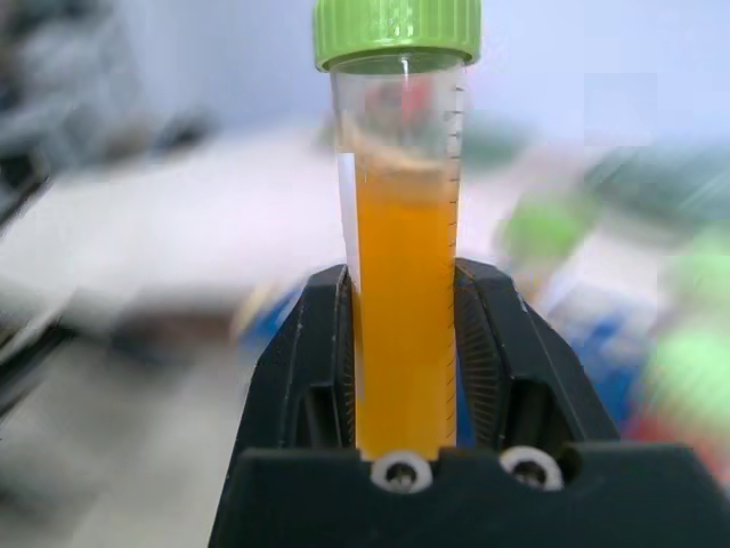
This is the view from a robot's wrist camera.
3 cm — is the green cap @ (x=398, y=30) closer than that to the camera?
no
how far away is the surface at (x=591, y=185) from the camera in this shot
Answer in a sentence.
The camera sees the surface at (x=591, y=185) at a depth of 46.0 cm.
The surface at (x=424, y=293) or the surface at (x=253, y=448): which one is nearer the camera? Answer in a sentence.
From the camera's viewpoint, the closer of the surface at (x=424, y=293) and the surface at (x=253, y=448) is the surface at (x=253, y=448).
quick q: the surface at (x=599, y=200) under 80 cm from the cam?
yes
Tell me the distance between the camera and the surface at (x=64, y=422). Answer in a sentence.
From where the picture was taken, the surface at (x=64, y=422) is about 25.7 cm away.
Is the surface at (x=406, y=401) less than 7 cm away from where the picture was taken?
no
Estimate the real-world distance between the green cap @ (x=398, y=30) and the surface at (x=253, y=448). Answer in a sentence.
The green cap @ (x=398, y=30) and the surface at (x=253, y=448) sit about 6.6 cm from each other.
Estimate depth: the surface at (x=449, y=343). Answer in a sentence.
Measured from the camera, the surface at (x=449, y=343) is 10.0 cm away.
